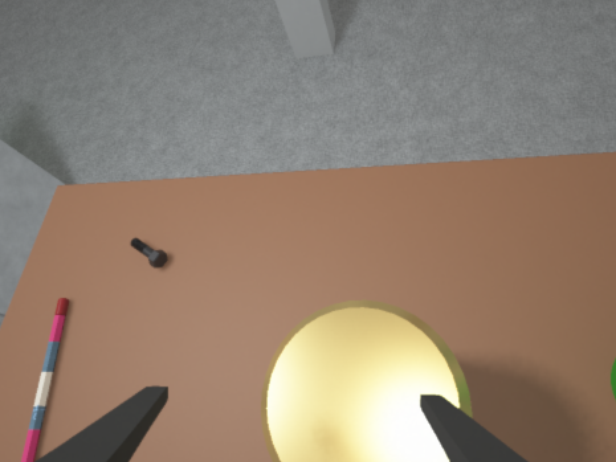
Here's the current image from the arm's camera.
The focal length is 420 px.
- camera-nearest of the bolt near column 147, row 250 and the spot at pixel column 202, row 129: bolt near column 147, row 250
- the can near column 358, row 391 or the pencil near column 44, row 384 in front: can
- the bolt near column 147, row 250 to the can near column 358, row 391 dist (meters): 0.229
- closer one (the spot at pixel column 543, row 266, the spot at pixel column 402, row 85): spot at pixel column 543, row 266
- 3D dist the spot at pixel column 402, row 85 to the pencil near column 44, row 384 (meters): 1.397
